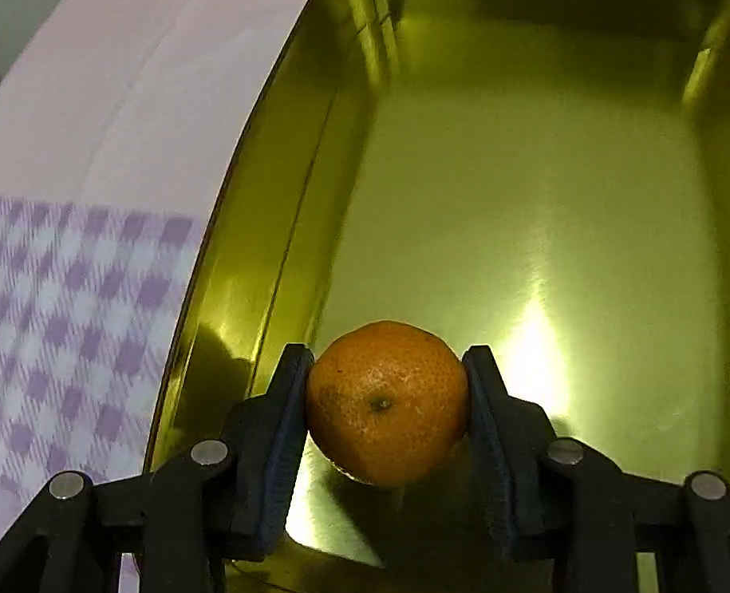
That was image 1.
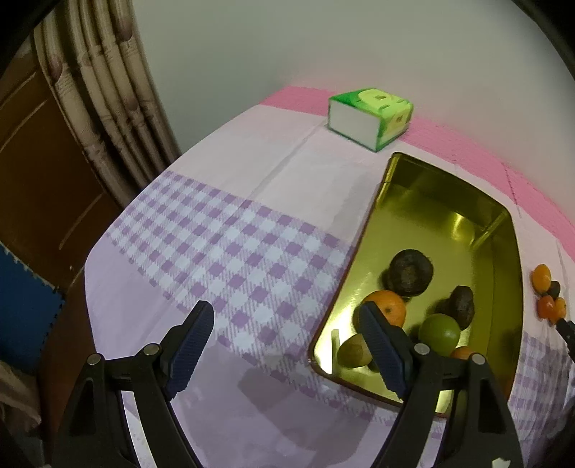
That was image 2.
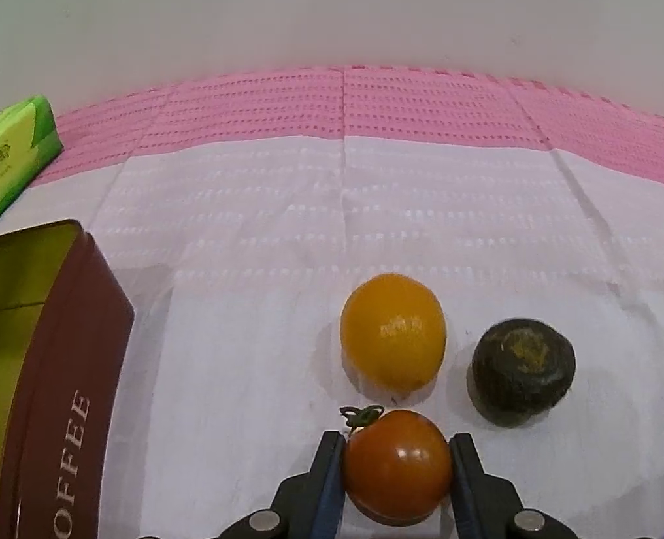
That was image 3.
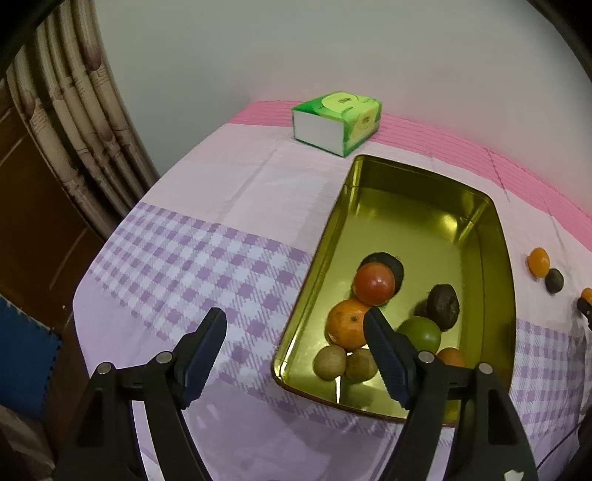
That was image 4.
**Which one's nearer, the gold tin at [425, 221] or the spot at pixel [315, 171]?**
the gold tin at [425, 221]

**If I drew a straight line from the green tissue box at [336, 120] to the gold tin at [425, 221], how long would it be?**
around 0.176 m

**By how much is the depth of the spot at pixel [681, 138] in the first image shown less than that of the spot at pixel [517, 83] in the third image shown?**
0.188 m

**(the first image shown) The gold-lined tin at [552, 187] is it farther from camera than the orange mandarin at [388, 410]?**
yep

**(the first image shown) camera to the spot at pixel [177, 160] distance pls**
around 0.201 m

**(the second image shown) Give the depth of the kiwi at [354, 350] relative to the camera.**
around 0.136 m

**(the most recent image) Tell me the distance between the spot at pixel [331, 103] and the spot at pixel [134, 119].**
around 0.913 m

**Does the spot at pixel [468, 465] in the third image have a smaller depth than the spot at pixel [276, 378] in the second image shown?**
yep

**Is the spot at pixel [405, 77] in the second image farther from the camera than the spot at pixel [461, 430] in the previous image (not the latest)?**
yep

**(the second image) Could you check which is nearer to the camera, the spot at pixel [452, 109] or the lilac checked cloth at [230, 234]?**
the lilac checked cloth at [230, 234]

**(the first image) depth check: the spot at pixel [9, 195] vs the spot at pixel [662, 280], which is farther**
the spot at pixel [9, 195]

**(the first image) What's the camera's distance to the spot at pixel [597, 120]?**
around 0.164 m

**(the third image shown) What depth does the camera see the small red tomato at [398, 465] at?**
around 0.093 m

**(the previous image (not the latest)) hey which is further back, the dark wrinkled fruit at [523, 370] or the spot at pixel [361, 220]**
the spot at pixel [361, 220]

